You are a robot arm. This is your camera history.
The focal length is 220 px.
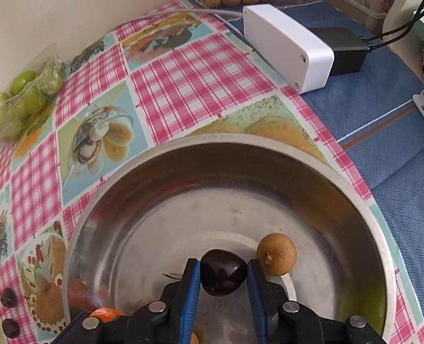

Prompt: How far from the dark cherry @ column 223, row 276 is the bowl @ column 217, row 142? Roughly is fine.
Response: 8 centimetres

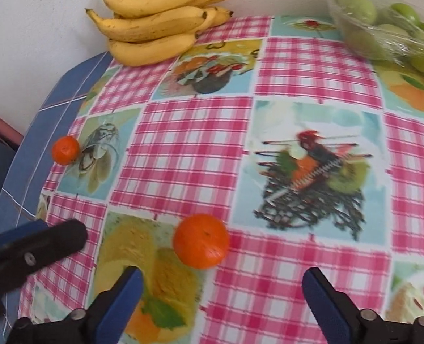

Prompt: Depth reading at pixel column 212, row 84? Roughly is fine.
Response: 23 centimetres

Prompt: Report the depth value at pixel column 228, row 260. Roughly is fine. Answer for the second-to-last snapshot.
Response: 11 centimetres

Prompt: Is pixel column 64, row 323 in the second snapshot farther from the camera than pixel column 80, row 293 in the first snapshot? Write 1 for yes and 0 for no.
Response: 0

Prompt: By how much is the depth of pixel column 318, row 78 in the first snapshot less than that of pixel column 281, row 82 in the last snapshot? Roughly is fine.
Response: 3 centimetres

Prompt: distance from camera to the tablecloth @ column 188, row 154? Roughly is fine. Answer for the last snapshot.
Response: 20 centimetres

